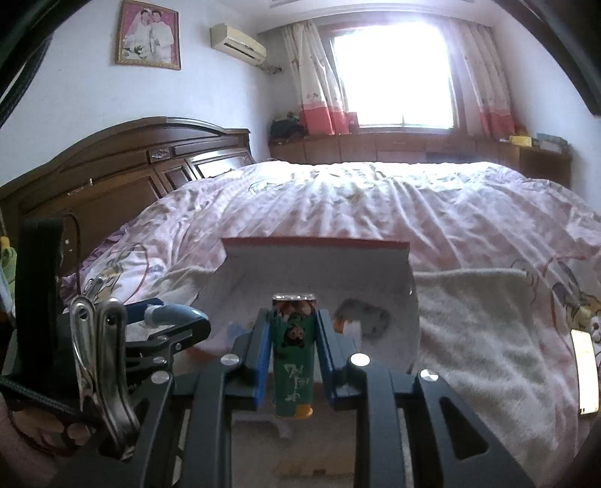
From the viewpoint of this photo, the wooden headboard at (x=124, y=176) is 86 centimeters away.
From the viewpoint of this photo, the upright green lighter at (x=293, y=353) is 11 centimeters away.
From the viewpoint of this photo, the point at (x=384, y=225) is 43 centimeters away.
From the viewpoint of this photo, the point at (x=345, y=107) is 229 centimeters away.
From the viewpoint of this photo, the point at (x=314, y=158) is 229 centimeters away.
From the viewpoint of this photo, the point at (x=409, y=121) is 211 centimeters away.
